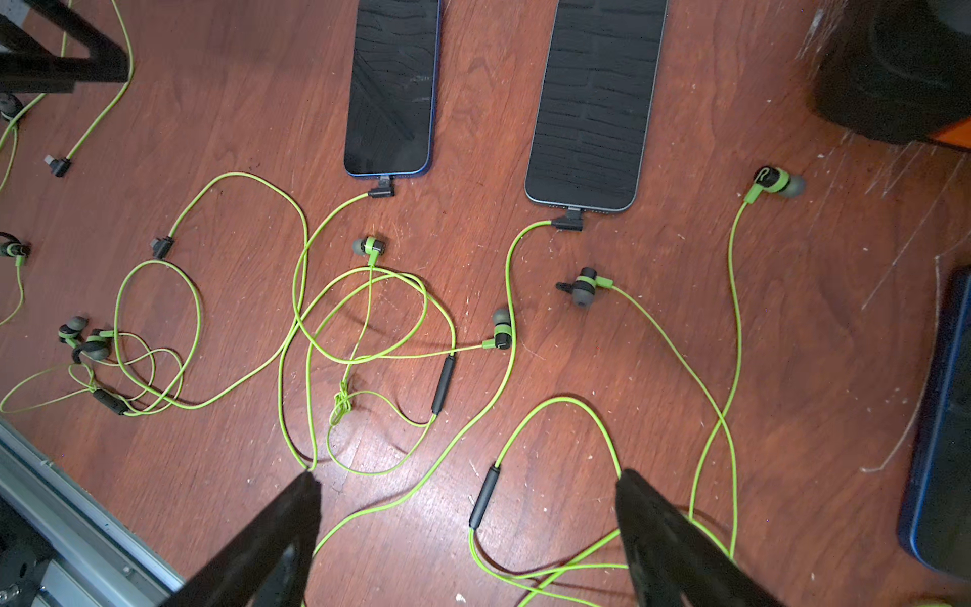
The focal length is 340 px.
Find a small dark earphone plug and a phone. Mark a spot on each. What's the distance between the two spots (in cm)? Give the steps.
Small dark earphone plug: pixel (588, 281), depth ≈ 20.6 cm
Phone: pixel (605, 43), depth ≈ 22.7 cm
Gap in the image plane ≈ 15.0 cm
Depth gap = 22.7 − 20.6 = 2.1 cm
Straight-line distance = √(gap in the image plane² + depth gap²) = √(15.0² + 2.1²) = 15.1 cm
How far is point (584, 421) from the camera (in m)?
0.207
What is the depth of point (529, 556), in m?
0.206
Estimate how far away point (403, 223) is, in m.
0.249
